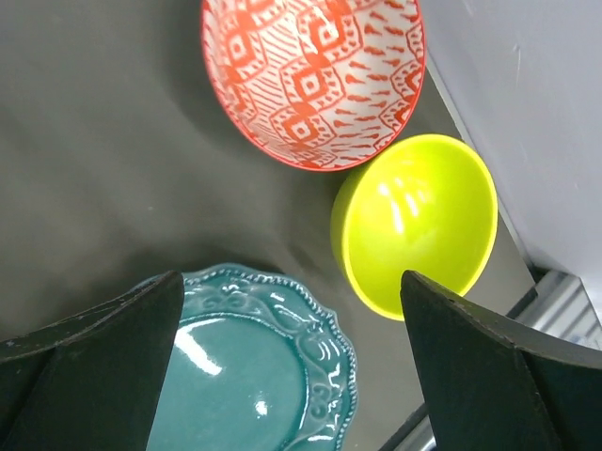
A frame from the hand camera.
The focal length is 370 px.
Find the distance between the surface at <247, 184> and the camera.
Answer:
23.1 centimeters
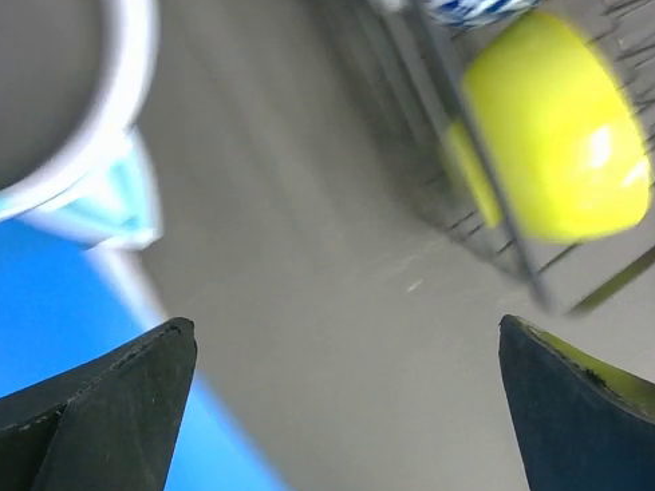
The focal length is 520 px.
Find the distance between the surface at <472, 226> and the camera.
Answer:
33.2 centimeters
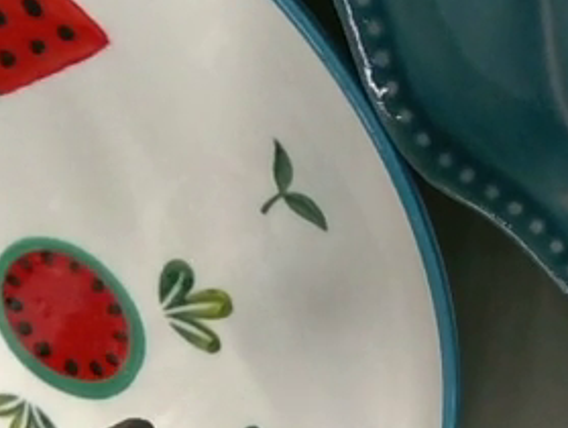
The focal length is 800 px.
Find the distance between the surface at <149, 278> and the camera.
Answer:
18.1 centimeters
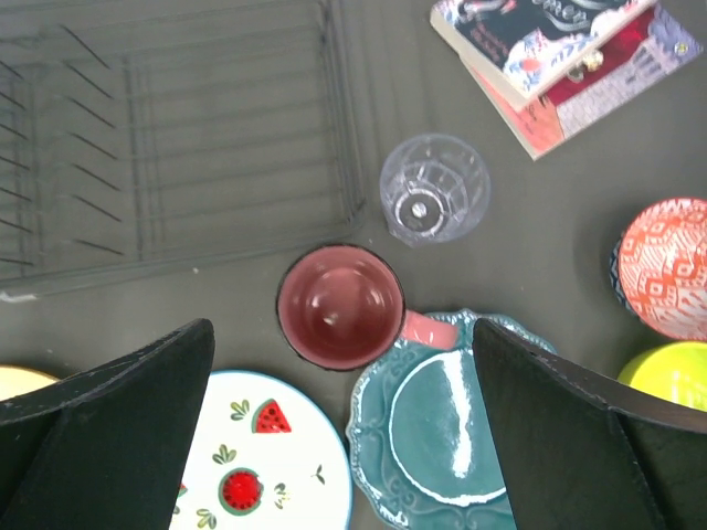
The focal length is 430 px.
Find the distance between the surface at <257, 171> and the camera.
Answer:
42.0 centimeters
